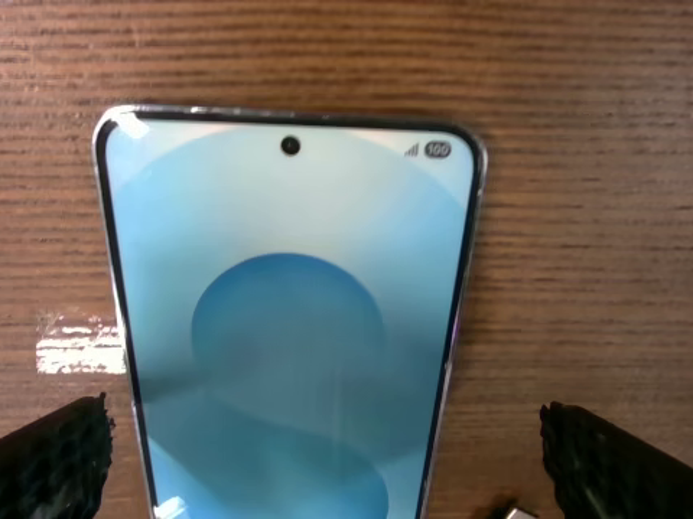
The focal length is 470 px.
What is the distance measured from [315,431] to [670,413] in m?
0.096

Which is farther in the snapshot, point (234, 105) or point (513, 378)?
point (513, 378)

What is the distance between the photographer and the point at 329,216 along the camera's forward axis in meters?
0.091

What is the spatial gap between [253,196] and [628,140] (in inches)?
3.06

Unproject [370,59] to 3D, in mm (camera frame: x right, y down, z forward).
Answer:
(4, -37, 87)

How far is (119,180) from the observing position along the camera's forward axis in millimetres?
87

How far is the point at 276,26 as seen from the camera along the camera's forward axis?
0.084 m

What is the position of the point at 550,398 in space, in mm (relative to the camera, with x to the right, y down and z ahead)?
(52, 36, 121)

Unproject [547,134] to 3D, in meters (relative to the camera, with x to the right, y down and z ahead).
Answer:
(0.041, -0.025, 0.095)

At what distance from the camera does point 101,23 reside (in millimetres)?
82

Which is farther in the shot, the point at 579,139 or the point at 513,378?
the point at 513,378

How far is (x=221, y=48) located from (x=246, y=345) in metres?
0.059

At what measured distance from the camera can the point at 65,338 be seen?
105 mm

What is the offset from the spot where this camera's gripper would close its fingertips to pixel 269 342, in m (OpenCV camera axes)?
(-0.014, -0.016, 0.005)

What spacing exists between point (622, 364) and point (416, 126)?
0.083 m

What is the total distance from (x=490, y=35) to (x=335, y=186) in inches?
1.58

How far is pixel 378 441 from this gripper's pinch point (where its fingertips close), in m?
0.023

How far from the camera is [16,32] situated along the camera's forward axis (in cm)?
8.2

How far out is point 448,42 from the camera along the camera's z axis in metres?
0.087

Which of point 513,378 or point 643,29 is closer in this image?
point 643,29

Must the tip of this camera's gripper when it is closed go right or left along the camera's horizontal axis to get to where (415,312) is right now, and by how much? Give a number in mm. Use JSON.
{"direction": "right", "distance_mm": 17}

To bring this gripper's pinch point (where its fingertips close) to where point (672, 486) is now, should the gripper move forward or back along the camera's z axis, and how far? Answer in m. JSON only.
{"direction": "back", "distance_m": 0.030}

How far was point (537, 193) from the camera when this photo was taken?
10.0 cm

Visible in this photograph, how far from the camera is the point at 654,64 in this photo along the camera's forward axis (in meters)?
0.092
